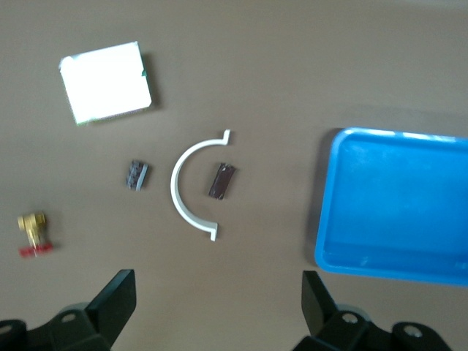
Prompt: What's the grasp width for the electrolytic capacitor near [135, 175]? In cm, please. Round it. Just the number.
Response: 3

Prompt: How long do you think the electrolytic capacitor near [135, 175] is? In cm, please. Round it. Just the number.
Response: 5

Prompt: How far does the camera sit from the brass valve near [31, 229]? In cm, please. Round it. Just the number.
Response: 52

